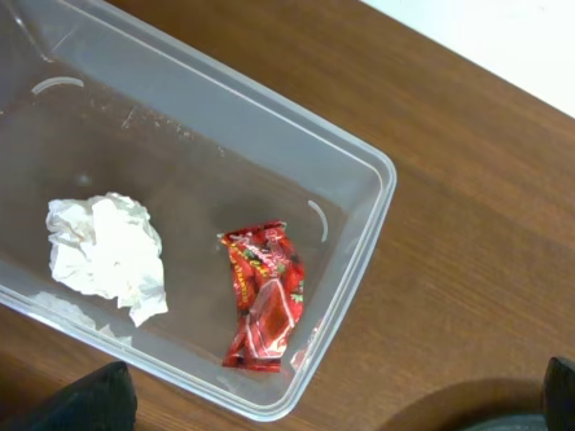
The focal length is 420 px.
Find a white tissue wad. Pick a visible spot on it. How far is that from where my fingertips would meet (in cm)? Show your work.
Where the fingertips would meet: at (337, 382), depth ≈ 9.5 cm
White tissue wad: at (105, 263), depth ≈ 29.7 cm
Ahead = object depth - fingertip depth = 29.7 - 9.5 = 20.2 cm
Right of the fingertips ≈ -16.7 cm
Down from the fingertips ≈ -1.3 cm
Straight-line distance = √(ahead² + right² + down²) = √(20.2² + (-16.7)² + (-1.3)²) = 26.2 cm
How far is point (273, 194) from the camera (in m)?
0.366
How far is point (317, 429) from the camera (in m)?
0.328
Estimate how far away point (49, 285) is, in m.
0.311
